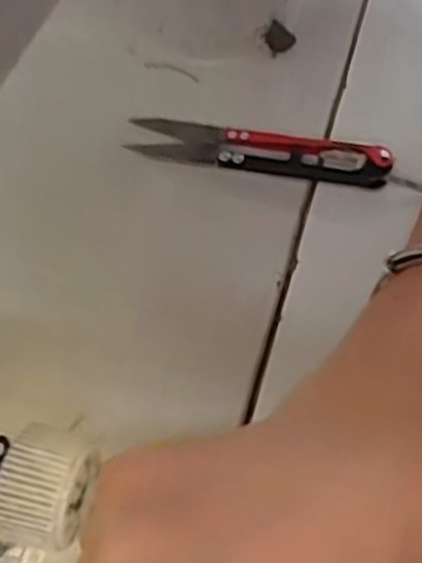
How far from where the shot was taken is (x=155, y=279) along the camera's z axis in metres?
0.306

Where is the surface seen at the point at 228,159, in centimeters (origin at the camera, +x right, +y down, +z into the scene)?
(0.7, -4.8, 32.1)

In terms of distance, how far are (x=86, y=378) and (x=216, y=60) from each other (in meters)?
0.155

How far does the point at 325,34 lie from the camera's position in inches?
14.50

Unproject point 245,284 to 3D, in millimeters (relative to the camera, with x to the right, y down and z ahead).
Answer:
(13, 1, 301)

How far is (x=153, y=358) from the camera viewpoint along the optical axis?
28.5 cm

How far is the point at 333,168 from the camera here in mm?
317

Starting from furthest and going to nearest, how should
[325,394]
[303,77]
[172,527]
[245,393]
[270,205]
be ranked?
[303,77] > [270,205] > [245,393] > [325,394] > [172,527]

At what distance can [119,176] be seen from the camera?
12.87 inches

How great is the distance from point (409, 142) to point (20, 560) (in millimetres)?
228

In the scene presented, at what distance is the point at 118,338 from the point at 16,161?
0.092 metres

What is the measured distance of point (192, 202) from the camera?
32.1cm

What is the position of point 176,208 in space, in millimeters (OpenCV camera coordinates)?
(-13, -29, 320)

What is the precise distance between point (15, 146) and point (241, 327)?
0.124 m

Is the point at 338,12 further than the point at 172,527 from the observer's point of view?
Yes

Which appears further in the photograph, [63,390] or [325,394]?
[63,390]

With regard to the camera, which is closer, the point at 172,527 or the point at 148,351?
the point at 172,527

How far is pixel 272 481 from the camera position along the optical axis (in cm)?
19.1

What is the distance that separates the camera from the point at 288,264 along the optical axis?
302 mm

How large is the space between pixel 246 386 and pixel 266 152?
0.101m

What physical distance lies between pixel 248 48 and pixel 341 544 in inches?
9.26

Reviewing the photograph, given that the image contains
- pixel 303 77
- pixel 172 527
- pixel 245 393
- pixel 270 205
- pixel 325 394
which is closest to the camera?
pixel 172 527

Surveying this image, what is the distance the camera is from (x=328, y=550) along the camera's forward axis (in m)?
0.180
